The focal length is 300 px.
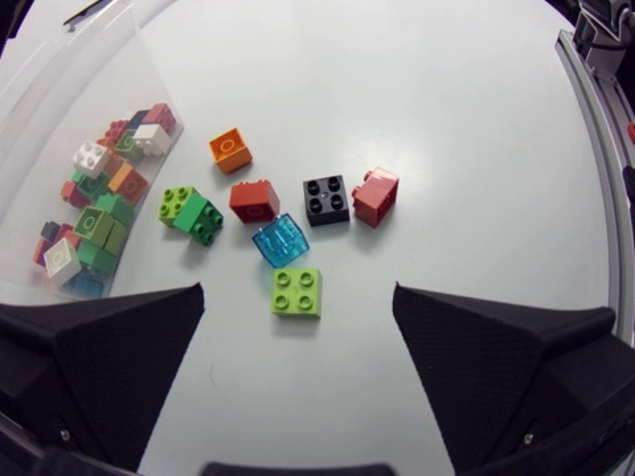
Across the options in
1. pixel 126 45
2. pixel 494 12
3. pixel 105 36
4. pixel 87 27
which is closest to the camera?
pixel 87 27

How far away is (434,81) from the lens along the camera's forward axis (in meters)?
0.28

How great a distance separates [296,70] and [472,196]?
24.4 centimetres

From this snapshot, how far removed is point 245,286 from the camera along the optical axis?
0.23 m

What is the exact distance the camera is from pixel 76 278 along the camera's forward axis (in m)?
0.20

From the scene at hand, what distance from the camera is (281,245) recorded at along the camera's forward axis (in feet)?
0.69

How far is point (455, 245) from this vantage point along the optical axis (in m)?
0.21

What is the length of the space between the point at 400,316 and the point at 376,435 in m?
0.13

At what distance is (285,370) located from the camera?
0.651ft

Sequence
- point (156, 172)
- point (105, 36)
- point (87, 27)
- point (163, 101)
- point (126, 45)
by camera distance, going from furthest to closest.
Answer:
point (156, 172) > point (163, 101) > point (126, 45) > point (105, 36) > point (87, 27)

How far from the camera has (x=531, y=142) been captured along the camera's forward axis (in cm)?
23.6

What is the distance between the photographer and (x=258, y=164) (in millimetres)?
270

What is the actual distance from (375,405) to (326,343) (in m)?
0.06

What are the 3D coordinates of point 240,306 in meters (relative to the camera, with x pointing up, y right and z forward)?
(-0.053, -0.059, 0.221)

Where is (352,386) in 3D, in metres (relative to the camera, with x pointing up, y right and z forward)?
(-0.103, 0.025, 0.188)

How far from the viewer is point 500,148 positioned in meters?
0.24

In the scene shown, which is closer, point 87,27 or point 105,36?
point 87,27

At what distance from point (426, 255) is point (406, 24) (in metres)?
0.34

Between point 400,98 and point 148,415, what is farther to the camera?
point 400,98

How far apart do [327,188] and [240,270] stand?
0.310 ft

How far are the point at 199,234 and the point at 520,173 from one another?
287 millimetres

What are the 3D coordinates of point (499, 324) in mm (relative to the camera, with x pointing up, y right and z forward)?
(-19, 38, 53)

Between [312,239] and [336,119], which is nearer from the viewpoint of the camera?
[312,239]
